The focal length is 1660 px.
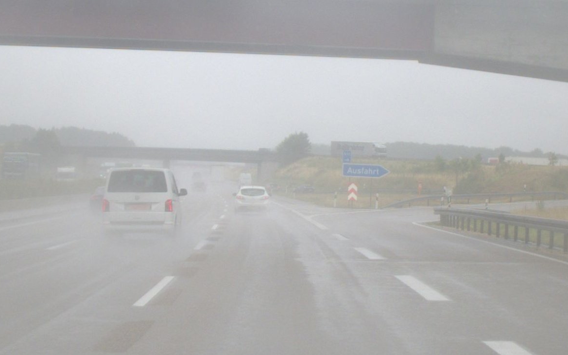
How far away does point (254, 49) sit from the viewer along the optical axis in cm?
4675

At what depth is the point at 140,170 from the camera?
40.5 meters

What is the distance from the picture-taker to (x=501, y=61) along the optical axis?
145 ft

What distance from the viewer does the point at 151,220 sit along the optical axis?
40.8 meters

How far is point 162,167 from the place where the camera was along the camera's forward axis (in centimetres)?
4097

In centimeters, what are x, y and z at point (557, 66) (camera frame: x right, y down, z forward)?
(722, -290, 4394)

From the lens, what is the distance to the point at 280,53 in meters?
47.0

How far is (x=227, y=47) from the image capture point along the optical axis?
46805mm

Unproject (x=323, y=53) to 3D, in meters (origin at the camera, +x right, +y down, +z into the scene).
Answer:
(1.11, -3.46, 46.79)

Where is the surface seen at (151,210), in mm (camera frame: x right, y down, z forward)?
(-3255, 799, 40867)

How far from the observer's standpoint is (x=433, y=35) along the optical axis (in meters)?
43.8

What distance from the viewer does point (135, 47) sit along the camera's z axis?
46899mm
